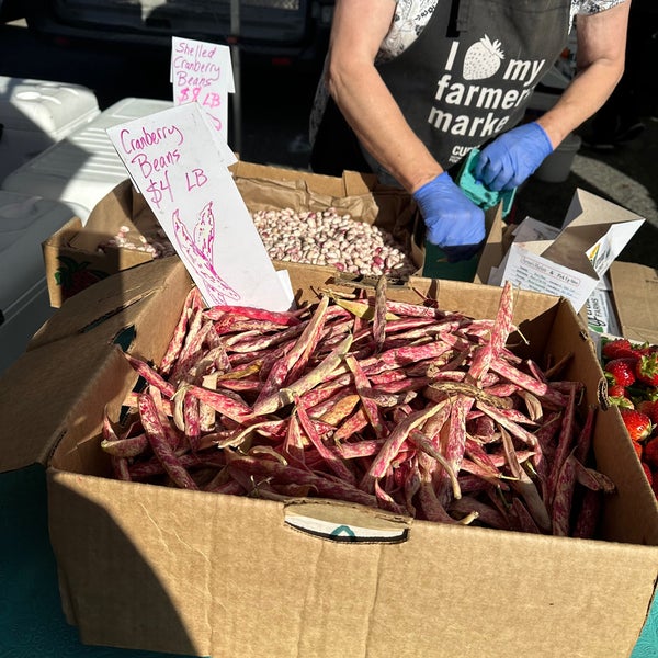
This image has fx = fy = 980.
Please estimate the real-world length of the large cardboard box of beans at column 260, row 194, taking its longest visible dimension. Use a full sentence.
Based on the photo, the length of the large cardboard box of beans at column 260, row 194 is estimated at 19.7 in.
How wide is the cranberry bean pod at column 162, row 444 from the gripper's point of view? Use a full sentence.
The real width of the cranberry bean pod at column 162, row 444 is roughly 0.6 in.
